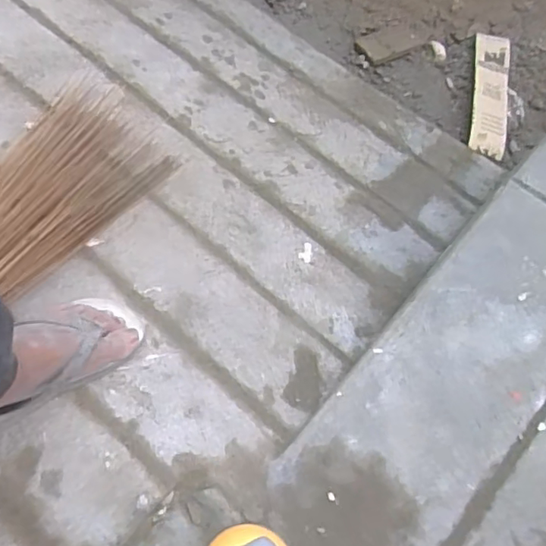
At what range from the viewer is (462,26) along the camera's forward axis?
1080 mm

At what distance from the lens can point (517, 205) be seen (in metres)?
0.76

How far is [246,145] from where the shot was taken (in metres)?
0.87

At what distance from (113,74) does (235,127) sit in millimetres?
208

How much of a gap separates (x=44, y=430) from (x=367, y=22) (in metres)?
0.91

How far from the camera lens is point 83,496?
569 millimetres

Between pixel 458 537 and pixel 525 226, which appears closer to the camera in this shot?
pixel 458 537

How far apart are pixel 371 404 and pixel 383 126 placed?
0.50m

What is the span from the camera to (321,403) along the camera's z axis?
67.7cm

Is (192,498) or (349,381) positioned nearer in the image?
(192,498)

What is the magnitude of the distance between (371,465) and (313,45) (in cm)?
75.4

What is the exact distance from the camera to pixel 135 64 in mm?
912

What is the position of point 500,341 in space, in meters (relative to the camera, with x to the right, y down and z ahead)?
(0.277, 0.084, 0.692)

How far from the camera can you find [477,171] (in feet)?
3.04

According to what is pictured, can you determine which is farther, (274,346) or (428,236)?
(428,236)

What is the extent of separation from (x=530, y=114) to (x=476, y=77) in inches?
4.57

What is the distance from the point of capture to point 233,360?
67.9 centimetres

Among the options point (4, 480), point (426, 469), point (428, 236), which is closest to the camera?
point (4, 480)

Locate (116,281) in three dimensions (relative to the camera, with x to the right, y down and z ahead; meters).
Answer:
(-0.195, 0.011, 0.706)

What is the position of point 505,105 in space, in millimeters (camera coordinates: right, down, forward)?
(410, -297, 1002)

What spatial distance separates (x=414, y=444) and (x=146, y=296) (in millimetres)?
362

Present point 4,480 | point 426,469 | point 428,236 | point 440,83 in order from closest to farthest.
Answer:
point 4,480
point 426,469
point 428,236
point 440,83

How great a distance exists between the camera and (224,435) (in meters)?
0.63
